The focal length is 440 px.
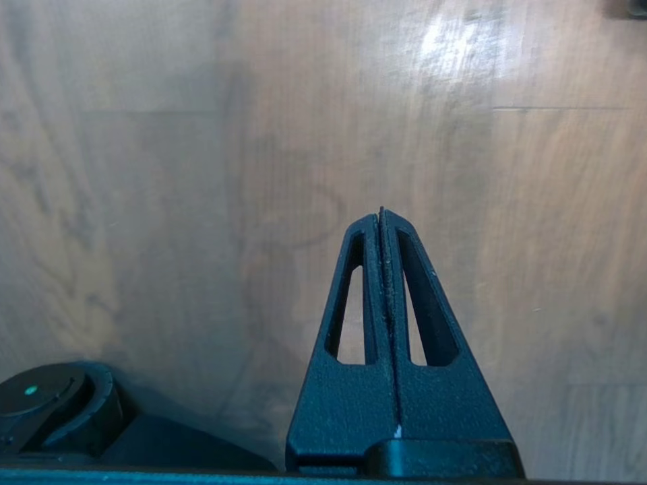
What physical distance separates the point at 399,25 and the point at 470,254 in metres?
0.223

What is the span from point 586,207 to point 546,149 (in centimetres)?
7.3

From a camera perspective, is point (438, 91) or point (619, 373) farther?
point (619, 373)

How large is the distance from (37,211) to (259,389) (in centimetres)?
29.7

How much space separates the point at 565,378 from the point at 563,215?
0.655 feet

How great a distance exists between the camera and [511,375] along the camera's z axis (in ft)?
1.566

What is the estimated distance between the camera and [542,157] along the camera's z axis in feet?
1.275

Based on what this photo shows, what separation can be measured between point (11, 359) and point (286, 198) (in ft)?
1.242

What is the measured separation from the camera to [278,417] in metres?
0.517

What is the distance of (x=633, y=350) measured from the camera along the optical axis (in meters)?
0.459

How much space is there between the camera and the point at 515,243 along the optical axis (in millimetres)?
420

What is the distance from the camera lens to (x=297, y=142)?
39.9 centimetres

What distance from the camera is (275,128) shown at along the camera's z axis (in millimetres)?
396

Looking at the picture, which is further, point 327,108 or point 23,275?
point 23,275

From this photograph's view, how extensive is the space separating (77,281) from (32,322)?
8.2 cm

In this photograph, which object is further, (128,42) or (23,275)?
(23,275)

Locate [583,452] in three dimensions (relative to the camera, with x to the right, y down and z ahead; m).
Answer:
(0.322, 0.260, 0.513)

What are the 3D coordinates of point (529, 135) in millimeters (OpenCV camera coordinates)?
(187, -98, 383)

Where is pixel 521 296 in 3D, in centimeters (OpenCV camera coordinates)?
(20.7, 5.7, 44.1)

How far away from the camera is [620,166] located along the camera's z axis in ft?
1.272

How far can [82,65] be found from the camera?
38.7 cm
